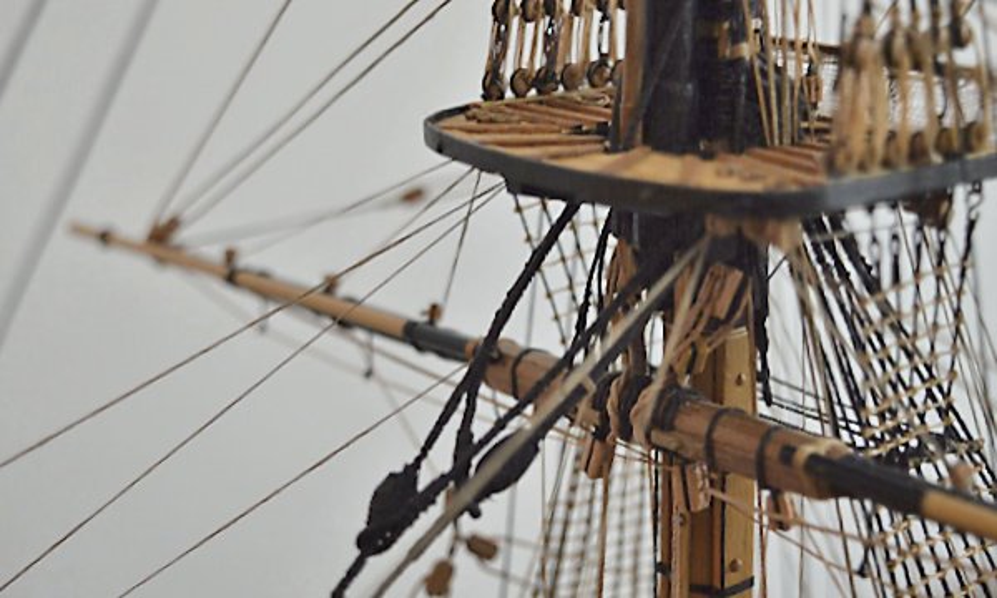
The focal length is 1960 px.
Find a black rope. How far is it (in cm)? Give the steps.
Location: (496, 331)
Opposite edges: (419, 464), (572, 205)
Apparent size = √((572 - 419)² + (464 - 205)²) = 301 px
Real size ≈ 7.0 cm
Depth = focal length × real size / apparent size = 1960 × 7.0 / 301 = 45.6 cm
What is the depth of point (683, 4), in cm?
41.6
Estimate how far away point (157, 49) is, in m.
0.546
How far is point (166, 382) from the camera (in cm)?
56.4
